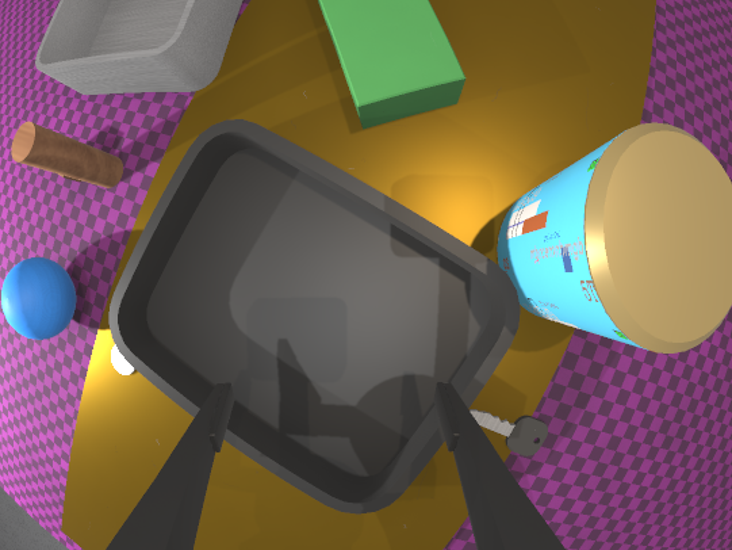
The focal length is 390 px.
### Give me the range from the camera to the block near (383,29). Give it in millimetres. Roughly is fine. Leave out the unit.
176

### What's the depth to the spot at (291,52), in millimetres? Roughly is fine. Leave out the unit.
213

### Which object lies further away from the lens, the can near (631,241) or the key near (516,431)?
key

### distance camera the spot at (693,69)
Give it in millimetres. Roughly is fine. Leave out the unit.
194

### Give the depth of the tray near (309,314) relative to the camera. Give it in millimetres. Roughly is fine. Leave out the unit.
210

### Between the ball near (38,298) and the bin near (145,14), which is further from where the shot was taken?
bin

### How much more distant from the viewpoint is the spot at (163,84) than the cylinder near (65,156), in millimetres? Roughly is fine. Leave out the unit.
38

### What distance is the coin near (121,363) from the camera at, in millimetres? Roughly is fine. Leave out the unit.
221

